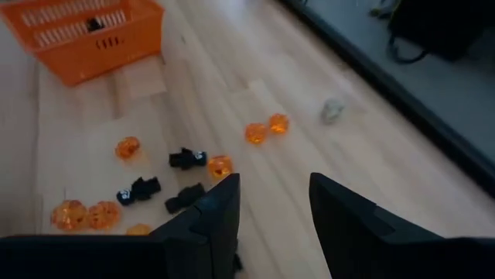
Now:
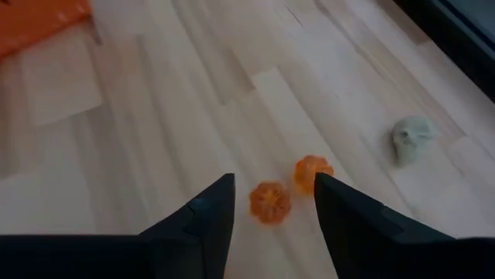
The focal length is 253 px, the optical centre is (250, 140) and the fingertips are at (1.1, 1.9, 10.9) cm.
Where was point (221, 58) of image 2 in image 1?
[231, 73]
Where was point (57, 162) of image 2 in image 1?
[144, 114]
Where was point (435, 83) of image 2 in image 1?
[351, 88]
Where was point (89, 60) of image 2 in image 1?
[159, 71]
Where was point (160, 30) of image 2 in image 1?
[197, 59]
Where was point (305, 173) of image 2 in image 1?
[275, 122]
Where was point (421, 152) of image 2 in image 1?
[340, 119]
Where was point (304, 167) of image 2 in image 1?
[275, 119]
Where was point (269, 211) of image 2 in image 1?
[255, 137]
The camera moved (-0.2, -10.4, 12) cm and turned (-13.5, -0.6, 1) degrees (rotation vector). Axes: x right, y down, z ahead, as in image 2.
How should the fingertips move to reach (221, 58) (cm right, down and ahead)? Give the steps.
In image 1: (231, 73)
Lens distortion: small
With the camera's turn undone = (231, 73) rotated by (13.5, 0.6, -1) degrees = (230, 4)
Disparity in y = 4 - 58 = -54 px
Pixels from centre = 4 - 140 = -136 px
Depth = (focal length * move down - pixels from centre * move ahead) / disparity = (253 * (-10.4) - (-136) * 12) / (-54) = (-2631.2 - (-1632)) / (-54) = -999.2 / (-54) = 18.5 cm
Right of the camera = (x - centre x) * depth / focal length = (221 - 250) * 18.5 / 253 = -2.1 cm
Down from the camera = (y - centre y) * depth / focal length = (58 - 140) * 18.5 / 253 = -6.0 cm
From the fingertips = (right, down, depth) - fingertips = (-2.1, -6.0, 18.5) - (1.1, 1.9, 10.9) = (-3.2, -7.9, 7.6) cm
Is that point where the fingertips would close? no
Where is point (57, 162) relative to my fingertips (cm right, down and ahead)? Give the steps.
In image 1: (144, 114)
Lens distortion: small
With the camera's turn undone = (144, 114) rotated by (13.5, 0.6, -1) degrees = (141, 53)
Disparity in y = 53 - 162 = -109 px
Pixels from centre = 53 - 140 = -87 px
Depth = (focal length * move down - pixels from centre * move ahead) / disparity = (253 * (-10.4) - (-87) * 12) / (-109) = (-2631.2 - (-1044)) / (-109) = -1587.2 / (-109) = 14.6 cm
Right of the camera ≈ -11.3 cm
Down from the camera ≈ 1.2 cm
From the fingertips = (right, down, depth) - fingertips = (-11.3, 1.2, 14.6) - (1.1, 1.9, 10.9) = (-12.4, -0.7, 3.7) cm
Is that point where the fingertips would close? no
